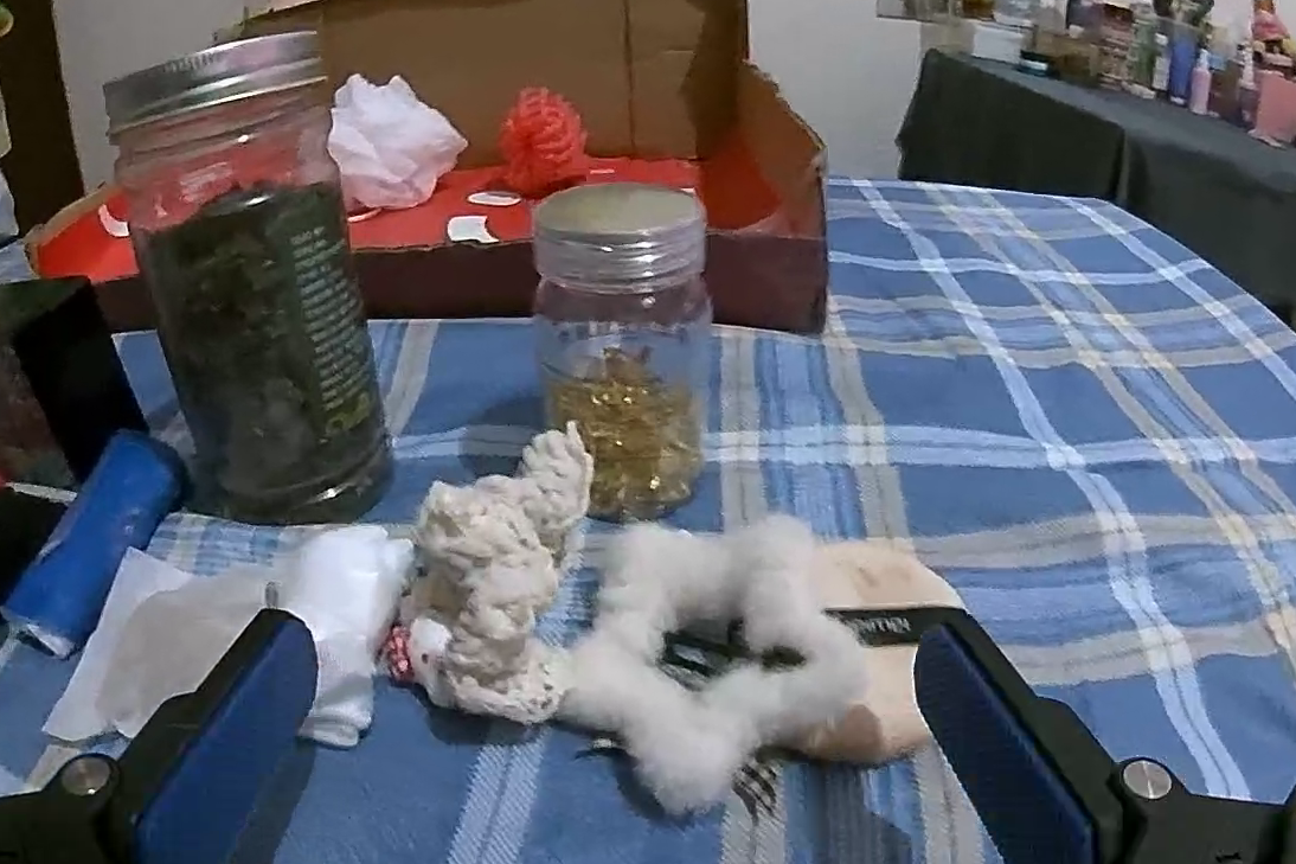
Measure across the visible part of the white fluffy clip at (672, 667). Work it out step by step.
Physical span ≈ 5.3 cm
Edge pixels: (586, 728), (811, 570)
Apparent span = √((811 - 586)² + (728 - 570)²) = 275 px
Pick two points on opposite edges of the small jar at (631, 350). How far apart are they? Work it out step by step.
Physical span ≈ 4.2 cm
Edge pixels: (538, 354), (712, 348)
Apparent span = √((712 - 538)² + (354 - 348)²) = 174 px
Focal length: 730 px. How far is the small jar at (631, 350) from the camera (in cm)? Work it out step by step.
Depth = focal length · physical span / apparent span = 730 · 4.2 / 174 = 17.6 cm
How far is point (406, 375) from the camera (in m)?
0.25
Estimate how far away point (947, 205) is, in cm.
41.5
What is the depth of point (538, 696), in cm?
12.7
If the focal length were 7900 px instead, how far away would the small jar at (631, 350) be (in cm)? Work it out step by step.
Depth = focal length · physical span / apparent span = 7900 · 4.2 / 174 = 190.7 cm
